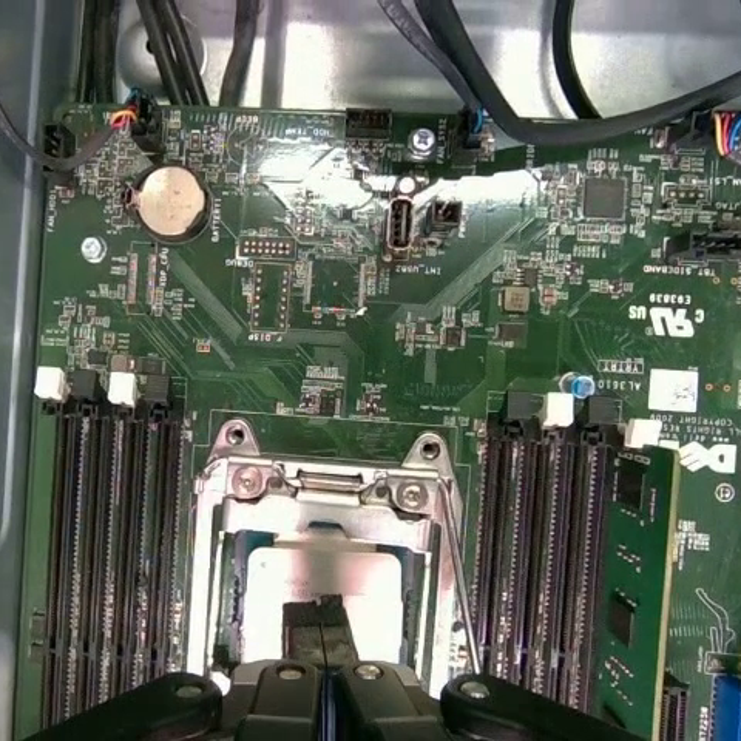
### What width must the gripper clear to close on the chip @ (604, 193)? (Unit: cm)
Around 1.1 cm

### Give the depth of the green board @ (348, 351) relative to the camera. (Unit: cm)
Around 17.7 cm

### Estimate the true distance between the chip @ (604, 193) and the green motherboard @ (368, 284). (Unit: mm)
Around 71 mm

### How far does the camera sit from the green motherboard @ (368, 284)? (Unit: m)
Around 0.176 m

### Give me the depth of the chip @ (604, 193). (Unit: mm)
Around 171 mm

